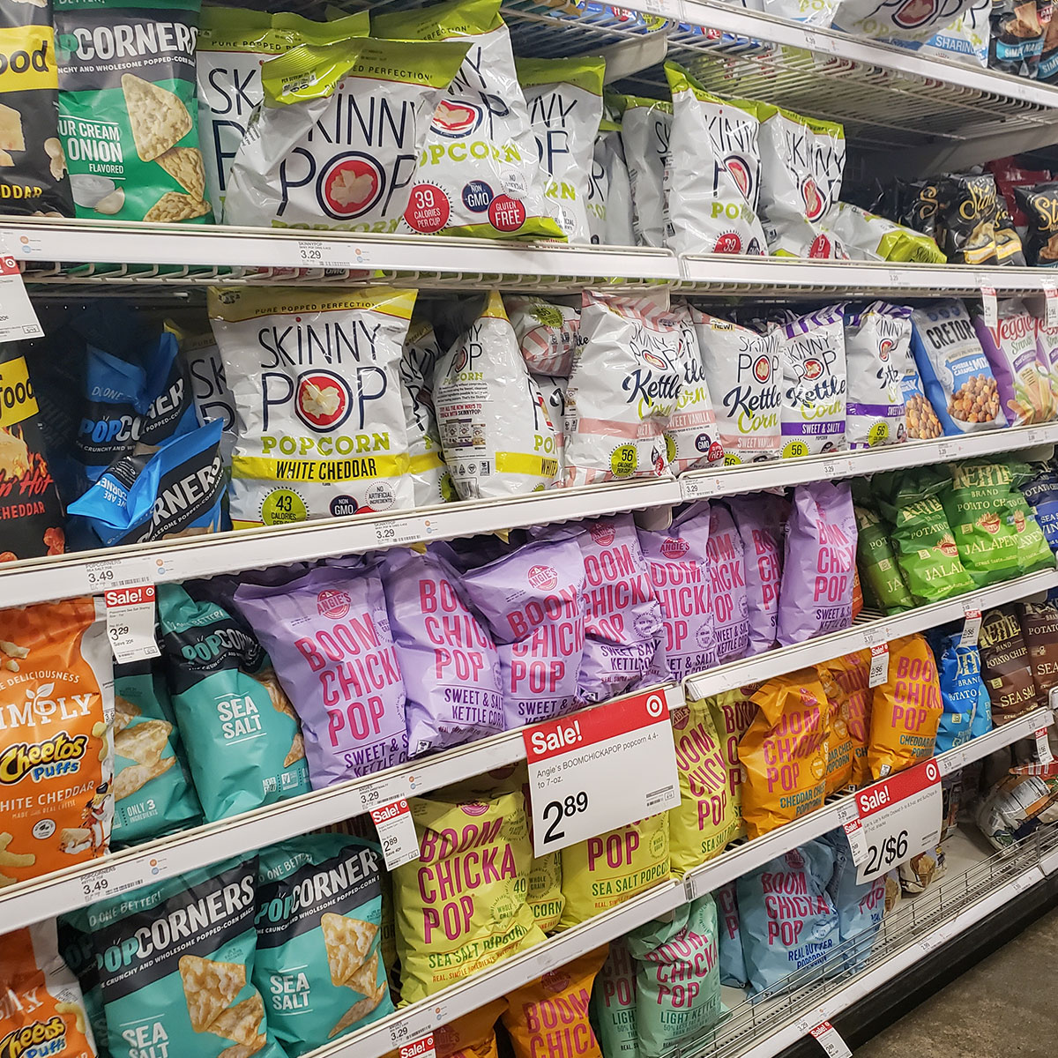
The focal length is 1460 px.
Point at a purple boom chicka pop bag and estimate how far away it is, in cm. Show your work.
Location: (439, 654)
Edges: (409, 550), (465, 741)
Span in pixels = sqrt((465 - 409)^2 + (741 - 550)^2) = 199 px
Actual span: about 23.7 cm
Distance = focal length * actual span / span in pixels = 1460 * 23.7 / 199 = 173.9 cm
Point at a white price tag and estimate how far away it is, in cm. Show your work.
Location: (599, 769)
Edges: (532, 820), (667, 720)
Span in pixels = sqrt((667 - 532)^2 + (820 - 720)^2) = 168 px
Actual span: about 21.5 cm
Distance = focal length * actual span / span in pixels = 1460 * 21.5 / 168 = 186.8 cm
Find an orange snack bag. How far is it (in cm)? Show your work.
Location: (785, 751)
Edges: (766, 831), (802, 668)
Span in pixels = sqrt((802 - 766)^2 + (831 - 668)^2) = 167 px
Actual span: about 24.0 cm
Distance = focal length * actual span / span in pixels = 1460 * 24.0 / 167 = 209.8 cm
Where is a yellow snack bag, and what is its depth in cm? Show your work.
Location: (464, 888)
Edges: (432, 994), (487, 793)
Span in pixels = sqrt((487 - 432)^2 + (994 - 793)^2) = 208 px
Actual span: about 25.5 cm
Distance = focal length * actual span / span in pixels = 1460 * 25.5 / 208 = 179.0 cm
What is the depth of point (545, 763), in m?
1.800
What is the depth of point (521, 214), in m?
1.698
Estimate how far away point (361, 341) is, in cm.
165.5
